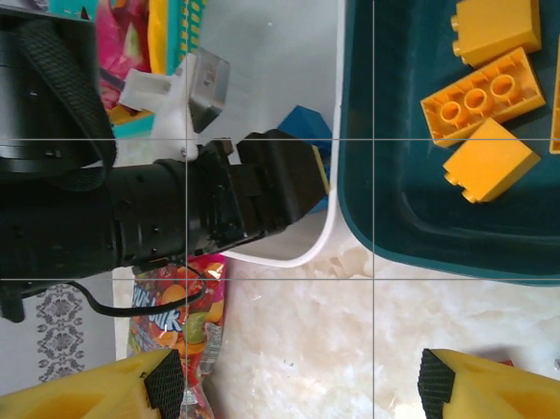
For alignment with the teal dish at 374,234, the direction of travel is right.
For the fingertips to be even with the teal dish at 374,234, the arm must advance 5.7 in.
